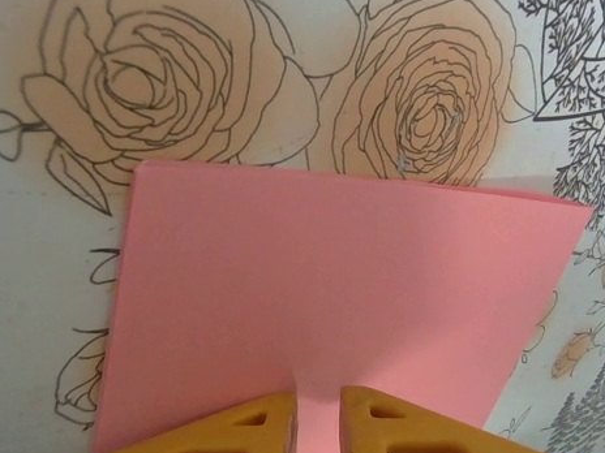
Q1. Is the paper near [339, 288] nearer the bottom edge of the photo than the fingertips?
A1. No.

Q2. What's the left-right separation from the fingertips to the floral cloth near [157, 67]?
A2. 0.7 in to the left.

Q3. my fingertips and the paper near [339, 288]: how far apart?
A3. 1.0 in.

